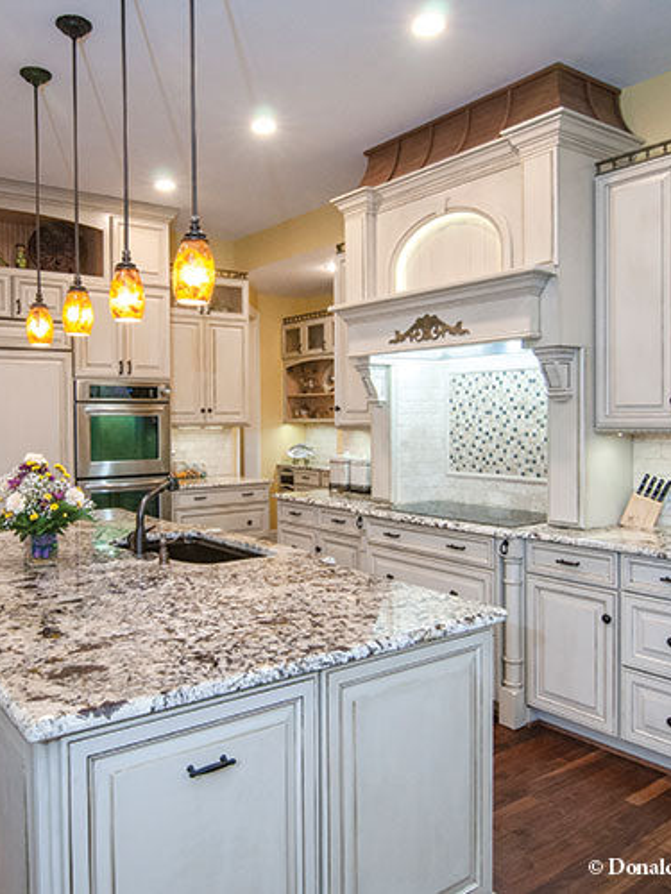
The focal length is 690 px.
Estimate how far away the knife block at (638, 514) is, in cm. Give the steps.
Edge pixels: (624, 509), (659, 520)
Actual size ~ 17.4 cm
Size in pixels = sqrt((659 - 624)**2 + (520 - 509)**2) = 37 px
Distance from the camera = focal length * actual size / size in pixels = 690 * 17.4 / 37 = 324.5 cm
